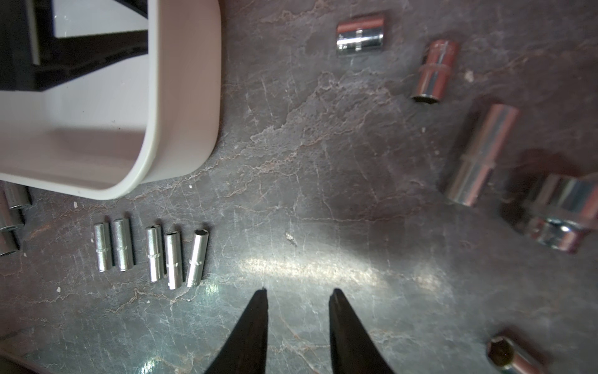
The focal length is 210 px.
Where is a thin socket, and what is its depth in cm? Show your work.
Position in the image: (200, 240)
Endpoints: (192, 286), (202, 229)
Span in pixels = √((202 − 192)² + (286 − 229)²) = 58 px
Actual span ≈ 4.7 cm
Distance from the camera = focal length × actual span ÷ span in pixels = 210 × 4.7 ÷ 58 = 17.0 cm
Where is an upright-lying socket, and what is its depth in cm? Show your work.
Position in the image: (173, 237)
Endpoints: (172, 231), (175, 288)
Span in pixels = √((175 − 172)² + (288 − 231)²) = 57 px
Actual span ≈ 4.7 cm
Distance from the camera = focal length × actual span ÷ span in pixels = 210 × 4.7 ÷ 57 = 17.3 cm
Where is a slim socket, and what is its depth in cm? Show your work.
Position in the image: (100, 227)
Endpoints: (100, 222), (106, 270)
Span in pixels = √((106 − 100)² + (270 − 222)²) = 48 px
Actual span ≈ 4.7 cm
Distance from the camera = focal length × actual span ÷ span in pixels = 210 × 4.7 ÷ 48 = 20.6 cm
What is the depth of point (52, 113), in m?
0.23
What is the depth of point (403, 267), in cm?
13.1
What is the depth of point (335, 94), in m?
0.14
